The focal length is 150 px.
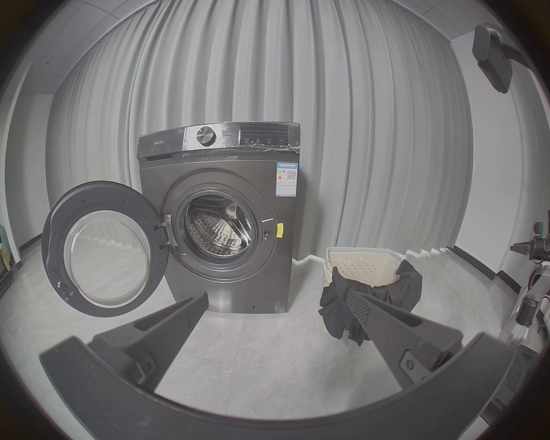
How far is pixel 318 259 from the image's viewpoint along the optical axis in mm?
1174

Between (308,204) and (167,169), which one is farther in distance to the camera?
(308,204)

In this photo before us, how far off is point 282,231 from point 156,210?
1.535ft

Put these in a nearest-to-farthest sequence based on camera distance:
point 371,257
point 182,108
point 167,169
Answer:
point 167,169 → point 371,257 → point 182,108

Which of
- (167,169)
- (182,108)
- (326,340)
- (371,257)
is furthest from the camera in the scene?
(182,108)

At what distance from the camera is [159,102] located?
0.73m

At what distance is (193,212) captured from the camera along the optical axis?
59.7 cm

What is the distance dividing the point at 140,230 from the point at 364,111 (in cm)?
136.8

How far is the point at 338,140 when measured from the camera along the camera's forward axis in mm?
868

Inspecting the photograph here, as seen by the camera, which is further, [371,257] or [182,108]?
[182,108]

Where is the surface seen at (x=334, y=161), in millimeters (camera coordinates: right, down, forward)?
(402, -388, 924)

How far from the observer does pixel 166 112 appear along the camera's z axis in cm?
75.4

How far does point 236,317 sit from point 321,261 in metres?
0.77

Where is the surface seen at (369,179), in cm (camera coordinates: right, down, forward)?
(68.5, -29.0, 94.6)

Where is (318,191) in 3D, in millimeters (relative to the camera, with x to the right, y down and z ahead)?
(310, -197, 1033)

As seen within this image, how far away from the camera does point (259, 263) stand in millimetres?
574

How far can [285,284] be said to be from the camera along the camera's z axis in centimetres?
61.2

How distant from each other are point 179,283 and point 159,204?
38.1 cm

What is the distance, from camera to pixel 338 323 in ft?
1.46

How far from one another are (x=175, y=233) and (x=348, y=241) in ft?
3.74

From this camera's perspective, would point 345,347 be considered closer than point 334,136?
Yes

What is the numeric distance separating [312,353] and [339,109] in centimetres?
135.7

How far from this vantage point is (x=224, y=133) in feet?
1.34
